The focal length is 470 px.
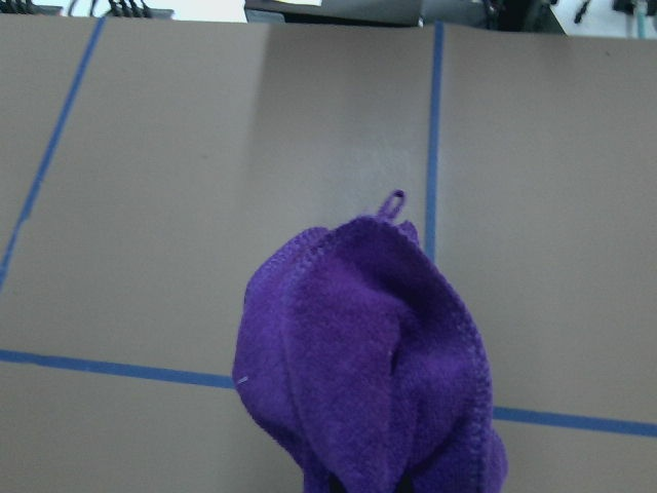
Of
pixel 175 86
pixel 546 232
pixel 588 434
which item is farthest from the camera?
pixel 175 86

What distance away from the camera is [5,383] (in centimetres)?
40.9

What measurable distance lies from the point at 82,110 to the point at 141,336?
0.268 metres

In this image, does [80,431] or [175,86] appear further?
[175,86]

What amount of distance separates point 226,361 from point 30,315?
0.189 meters

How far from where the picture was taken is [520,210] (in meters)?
0.443

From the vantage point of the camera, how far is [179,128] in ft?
1.638

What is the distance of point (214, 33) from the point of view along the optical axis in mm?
546

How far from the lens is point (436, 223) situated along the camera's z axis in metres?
0.443

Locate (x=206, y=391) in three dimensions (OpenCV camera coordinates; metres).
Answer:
(-0.103, 0.123, 0.398)

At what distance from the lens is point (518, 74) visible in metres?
0.500

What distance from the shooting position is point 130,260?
1.464ft

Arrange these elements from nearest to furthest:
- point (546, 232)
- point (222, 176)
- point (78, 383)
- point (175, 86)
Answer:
point (78, 383) < point (546, 232) < point (222, 176) < point (175, 86)

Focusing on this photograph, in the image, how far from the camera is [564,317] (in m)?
0.404

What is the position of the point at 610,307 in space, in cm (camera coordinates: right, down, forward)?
(23.9, 5.3, 40.4)

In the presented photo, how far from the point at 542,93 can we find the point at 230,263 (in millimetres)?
360

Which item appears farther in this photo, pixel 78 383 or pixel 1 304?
pixel 1 304

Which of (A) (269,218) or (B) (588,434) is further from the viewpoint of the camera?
(A) (269,218)

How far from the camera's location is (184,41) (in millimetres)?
544

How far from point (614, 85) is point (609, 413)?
1.072 feet

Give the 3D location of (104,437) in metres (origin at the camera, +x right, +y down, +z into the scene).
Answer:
(-0.185, 0.157, 0.388)

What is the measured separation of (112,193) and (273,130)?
173mm

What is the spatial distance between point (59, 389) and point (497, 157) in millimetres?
451
